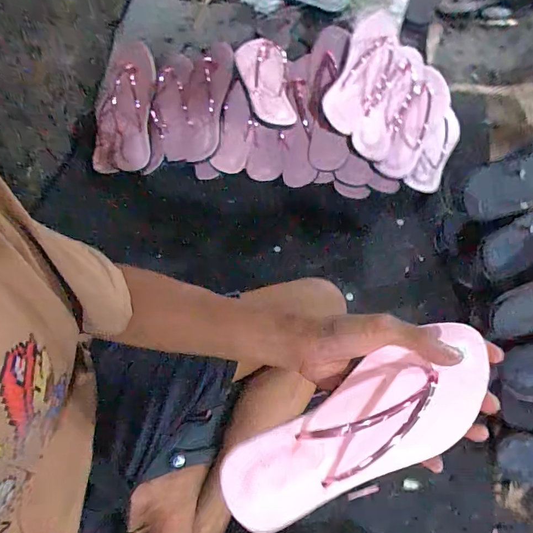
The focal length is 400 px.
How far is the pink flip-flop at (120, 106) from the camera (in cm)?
81.4
